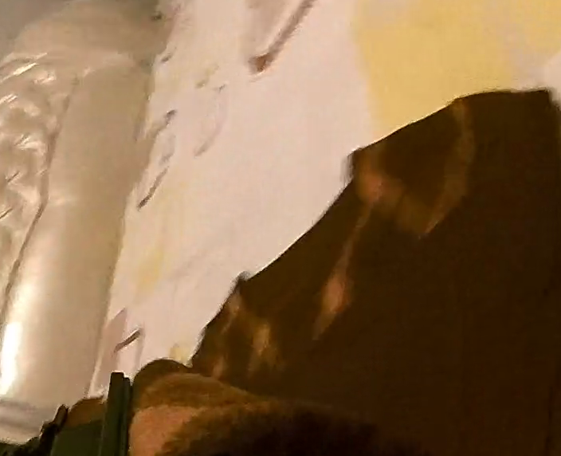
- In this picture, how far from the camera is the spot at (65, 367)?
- Somewhere near 111.8 centimeters.
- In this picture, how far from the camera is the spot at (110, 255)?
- Somewhere near 130.8 centimeters.
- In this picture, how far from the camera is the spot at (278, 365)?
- Somewhere near 38.2 centimeters.
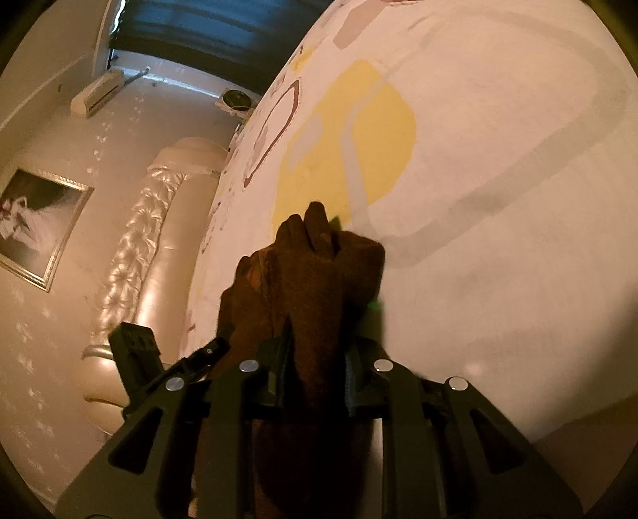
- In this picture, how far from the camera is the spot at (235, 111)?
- Somewhere near 211.0 centimeters.
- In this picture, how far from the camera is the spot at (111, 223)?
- Somewhere near 121.9 centimeters.
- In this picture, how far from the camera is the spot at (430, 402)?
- Somewhere near 5.8 centimeters.
